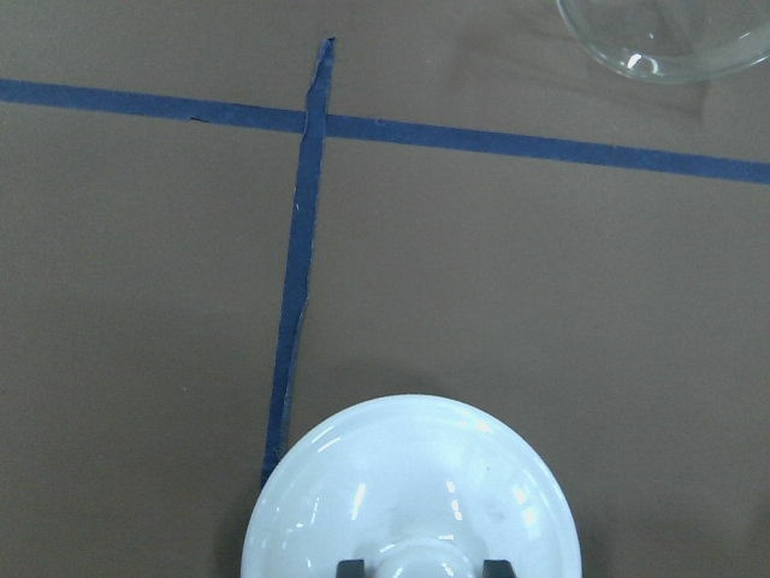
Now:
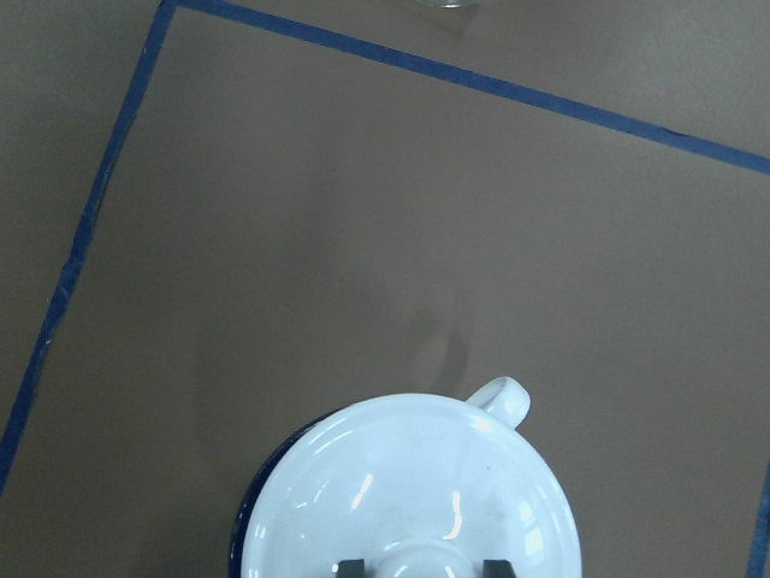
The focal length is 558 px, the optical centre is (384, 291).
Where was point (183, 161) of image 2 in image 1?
[390, 354]
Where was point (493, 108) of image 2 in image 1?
[768, 202]
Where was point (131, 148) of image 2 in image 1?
[311, 349]
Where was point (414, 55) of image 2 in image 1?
[652, 151]
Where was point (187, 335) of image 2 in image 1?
out of view
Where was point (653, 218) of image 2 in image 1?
out of view
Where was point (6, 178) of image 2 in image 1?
[134, 432]
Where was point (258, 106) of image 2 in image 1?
[471, 256]
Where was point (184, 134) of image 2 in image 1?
[382, 314]
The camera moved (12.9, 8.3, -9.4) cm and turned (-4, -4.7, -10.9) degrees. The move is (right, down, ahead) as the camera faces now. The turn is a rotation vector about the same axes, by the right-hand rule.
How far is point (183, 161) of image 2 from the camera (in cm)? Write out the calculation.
Match in image 1: (390, 354)
Lens distortion: small
With the camera's turn undone = (390, 354) rotated by (4, 4.7, 10.9) degrees = (427, 319)
Parallax in x = 427 − 183 = 244 px
Pixels from centre = 427 − 384 = 43 px
Depth = (focal length × move right − pixels from centre × move ahead) ÷ parallax = (558 × 12.9 − 43 × (-9.4)) ÷ 244 = (7198.2 − (-404.2)) ÷ 244 = 7602.4 ÷ 244 = 31.2 cm
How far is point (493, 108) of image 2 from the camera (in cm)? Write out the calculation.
Match in image 1: (768, 202)
Lens distortion: small
With the camera's turn undone = (768, 202) rotated by (4, 4.7, 10.9) degrees = (858, 239)
Parallax in x = 858 − 493 = 365 px
Pixels from centre = 858 − 384 = 474 px
Depth = (focal length × move right − pixels from centre × move ahead) ÷ parallax = (558 × 12.9 − 474 × (-9.4)) ÷ 365 = (7198.2 − (-4455.6)) ÷ 365 = 11653.8 ÷ 365 = 31.9 cm
